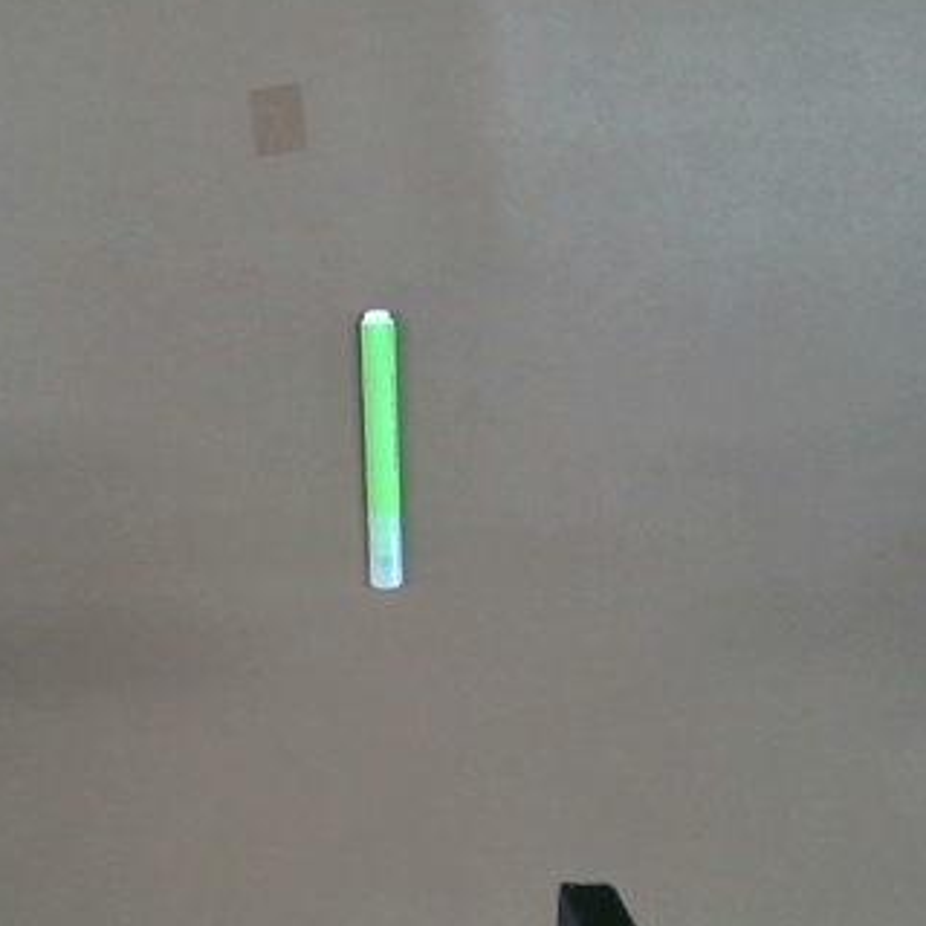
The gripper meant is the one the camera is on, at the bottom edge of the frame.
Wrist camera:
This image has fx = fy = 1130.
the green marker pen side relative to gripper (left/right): right
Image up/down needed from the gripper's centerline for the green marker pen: up
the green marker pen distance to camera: 21.0 in
